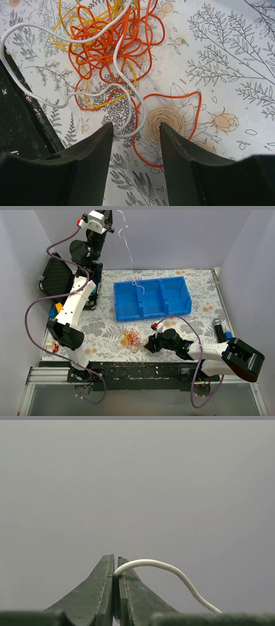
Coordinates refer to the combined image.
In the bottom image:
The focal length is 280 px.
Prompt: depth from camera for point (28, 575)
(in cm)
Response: Looks like 45.5cm.

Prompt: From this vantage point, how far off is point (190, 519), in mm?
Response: 556mm, roughly.

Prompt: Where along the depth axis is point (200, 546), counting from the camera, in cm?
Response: Estimated at 55.5cm.

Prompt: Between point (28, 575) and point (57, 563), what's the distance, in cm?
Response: Around 5.1cm.

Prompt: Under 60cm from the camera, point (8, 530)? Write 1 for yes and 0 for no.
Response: 1

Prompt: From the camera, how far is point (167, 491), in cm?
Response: Around 54.9cm.

